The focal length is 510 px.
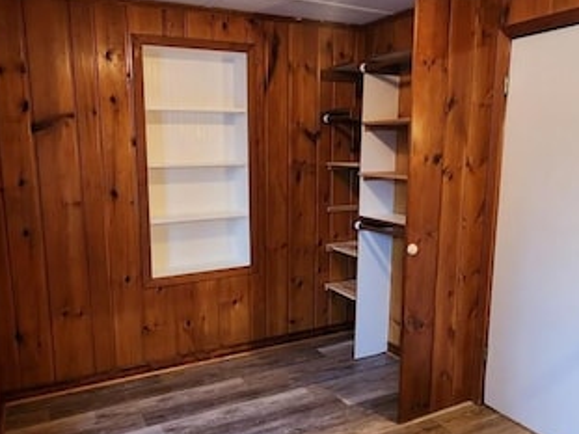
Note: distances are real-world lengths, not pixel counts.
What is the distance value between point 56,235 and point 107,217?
285 mm

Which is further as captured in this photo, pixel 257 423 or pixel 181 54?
pixel 181 54

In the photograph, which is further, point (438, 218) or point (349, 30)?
point (349, 30)

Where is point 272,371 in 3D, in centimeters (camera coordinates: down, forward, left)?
(97, 318, 11)

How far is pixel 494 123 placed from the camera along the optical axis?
2513 millimetres

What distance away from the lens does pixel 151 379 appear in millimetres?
3075

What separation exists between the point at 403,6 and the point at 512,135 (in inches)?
42.2

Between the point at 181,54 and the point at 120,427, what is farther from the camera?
the point at 181,54

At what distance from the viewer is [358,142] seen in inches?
142

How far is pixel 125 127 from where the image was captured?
284cm

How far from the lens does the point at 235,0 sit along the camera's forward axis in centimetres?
282

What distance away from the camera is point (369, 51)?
348cm

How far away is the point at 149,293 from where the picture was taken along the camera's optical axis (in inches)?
121

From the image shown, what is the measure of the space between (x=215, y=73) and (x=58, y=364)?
6.56 ft

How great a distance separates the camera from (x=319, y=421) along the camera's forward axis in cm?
261

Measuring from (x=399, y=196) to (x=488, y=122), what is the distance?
0.89 m

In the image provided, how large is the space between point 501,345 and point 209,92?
2.26 m

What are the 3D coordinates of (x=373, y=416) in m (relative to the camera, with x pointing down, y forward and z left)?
(1.05, 2.67, -0.44)

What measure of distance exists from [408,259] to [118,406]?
1745mm

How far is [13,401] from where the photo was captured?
278 cm

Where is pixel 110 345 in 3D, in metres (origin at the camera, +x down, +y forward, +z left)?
(0.77, 3.01, 1.08)
